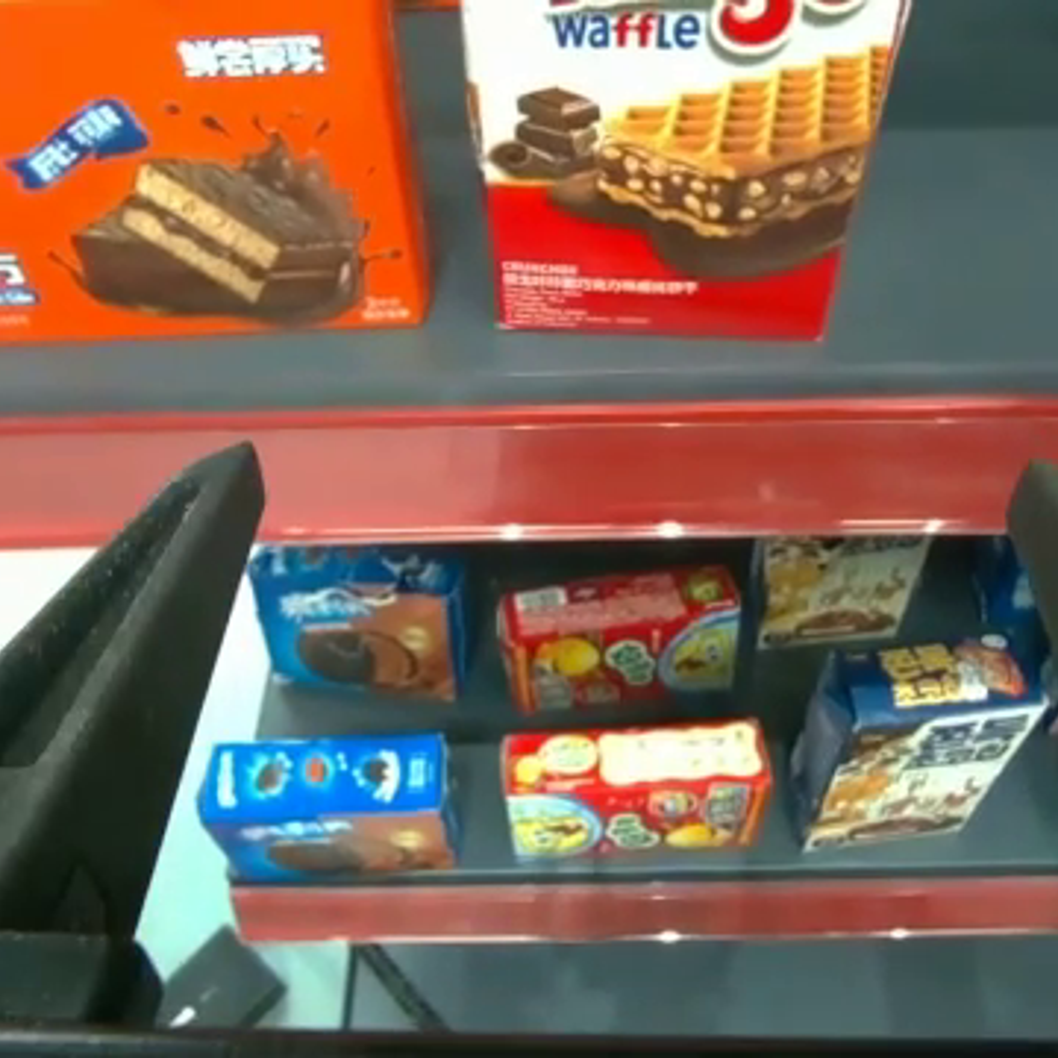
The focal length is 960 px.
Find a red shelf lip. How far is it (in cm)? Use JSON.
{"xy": [847, 465], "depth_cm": 28.3}
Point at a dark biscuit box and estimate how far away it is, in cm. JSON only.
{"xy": [360, 603], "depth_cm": 61.6}
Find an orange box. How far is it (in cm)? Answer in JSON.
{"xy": [39, 171], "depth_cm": 25.2}
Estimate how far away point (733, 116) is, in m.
0.23
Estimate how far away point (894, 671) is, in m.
0.51
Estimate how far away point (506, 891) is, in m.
0.59
